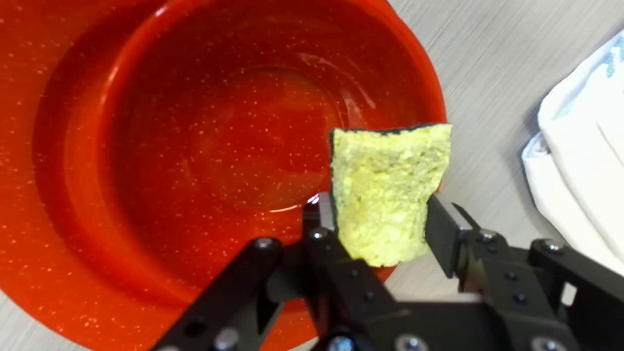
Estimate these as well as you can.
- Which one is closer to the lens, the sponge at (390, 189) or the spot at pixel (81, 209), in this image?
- The sponge at (390, 189)
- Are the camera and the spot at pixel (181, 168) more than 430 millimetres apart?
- No
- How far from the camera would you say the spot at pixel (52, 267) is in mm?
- 191 millimetres
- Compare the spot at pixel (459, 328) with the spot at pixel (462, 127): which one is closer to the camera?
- The spot at pixel (459, 328)
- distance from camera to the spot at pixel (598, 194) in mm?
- 233 millimetres
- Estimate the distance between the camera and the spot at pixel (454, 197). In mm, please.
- 261 millimetres
